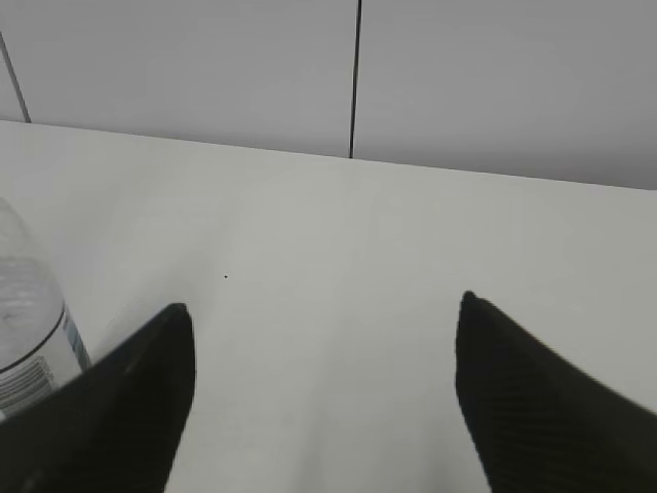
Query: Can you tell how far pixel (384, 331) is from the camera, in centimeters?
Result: 38 cm.
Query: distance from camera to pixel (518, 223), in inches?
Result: 19 in.
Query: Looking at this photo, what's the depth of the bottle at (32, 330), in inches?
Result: 8 in.
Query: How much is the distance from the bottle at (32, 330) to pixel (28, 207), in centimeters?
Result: 34 cm.
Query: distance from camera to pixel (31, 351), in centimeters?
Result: 21 cm.
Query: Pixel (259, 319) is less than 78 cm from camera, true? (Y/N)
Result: Y.
